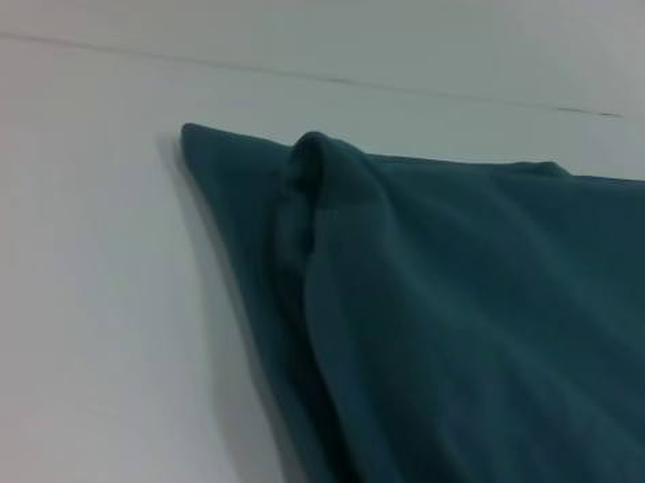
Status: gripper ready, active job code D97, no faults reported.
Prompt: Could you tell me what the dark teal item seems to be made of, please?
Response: Soft fabric

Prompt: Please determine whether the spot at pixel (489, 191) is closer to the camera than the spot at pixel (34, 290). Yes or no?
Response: No.

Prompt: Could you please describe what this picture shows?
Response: A dark teal piece of fabric with a raised fold lies on a plain, pale surface that has a thin line running across it.

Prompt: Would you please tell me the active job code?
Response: D97

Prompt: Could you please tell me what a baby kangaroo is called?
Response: A baby kangaroo is called a joey.

